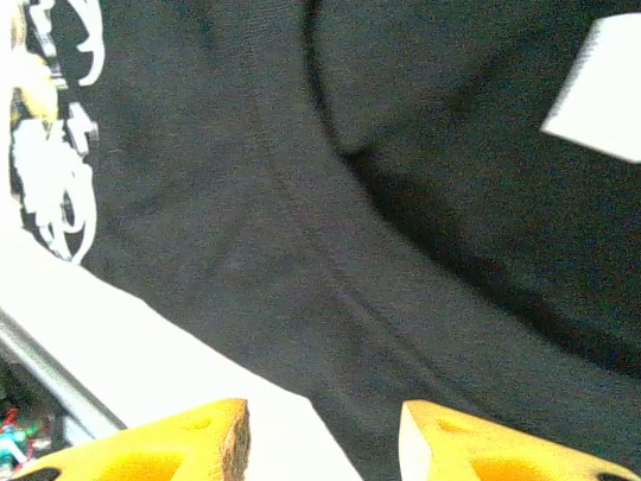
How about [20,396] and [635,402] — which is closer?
[635,402]

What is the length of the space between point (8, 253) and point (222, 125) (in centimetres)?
31.3

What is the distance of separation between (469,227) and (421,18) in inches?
2.15

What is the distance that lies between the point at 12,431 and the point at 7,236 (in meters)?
0.180

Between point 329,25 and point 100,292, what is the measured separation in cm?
23.4

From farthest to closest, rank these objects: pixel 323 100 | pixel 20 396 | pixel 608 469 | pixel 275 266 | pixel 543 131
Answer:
pixel 20 396 → pixel 275 266 → pixel 323 100 → pixel 543 131 → pixel 608 469

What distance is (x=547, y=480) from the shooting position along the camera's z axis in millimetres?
64

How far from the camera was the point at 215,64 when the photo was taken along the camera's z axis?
15.2 centimetres

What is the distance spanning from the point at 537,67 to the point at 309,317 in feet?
0.326

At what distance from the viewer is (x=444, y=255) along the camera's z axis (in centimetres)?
13.2

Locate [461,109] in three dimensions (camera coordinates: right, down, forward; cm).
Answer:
(3.6, -3.3, 11.9)

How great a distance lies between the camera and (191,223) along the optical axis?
17.6cm

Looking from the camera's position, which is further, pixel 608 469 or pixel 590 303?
pixel 590 303

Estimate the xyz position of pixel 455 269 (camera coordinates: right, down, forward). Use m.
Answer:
(0.038, 0.008, 0.131)

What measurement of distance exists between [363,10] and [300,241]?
6.9cm

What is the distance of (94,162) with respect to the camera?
0.667 feet

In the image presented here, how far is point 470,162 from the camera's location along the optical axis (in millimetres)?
123

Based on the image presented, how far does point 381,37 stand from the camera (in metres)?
0.122

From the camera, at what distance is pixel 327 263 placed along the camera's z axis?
148 millimetres

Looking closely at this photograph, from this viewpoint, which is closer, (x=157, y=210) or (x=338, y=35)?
(x=338, y=35)

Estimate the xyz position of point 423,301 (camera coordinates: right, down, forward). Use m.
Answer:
(0.029, 0.017, 0.134)

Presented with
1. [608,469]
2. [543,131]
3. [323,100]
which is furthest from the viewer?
[323,100]

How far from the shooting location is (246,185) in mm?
157
